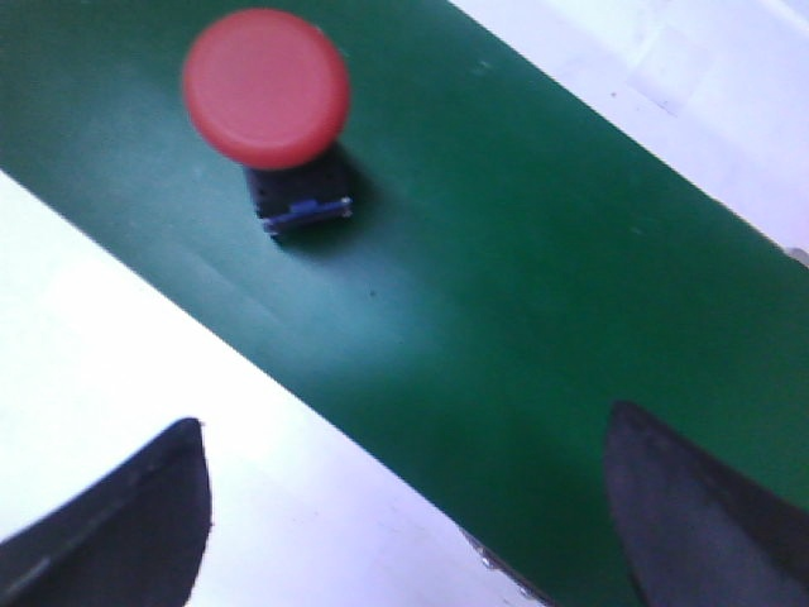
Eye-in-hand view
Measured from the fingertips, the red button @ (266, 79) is 88 mm away.
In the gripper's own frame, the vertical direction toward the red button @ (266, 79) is up.
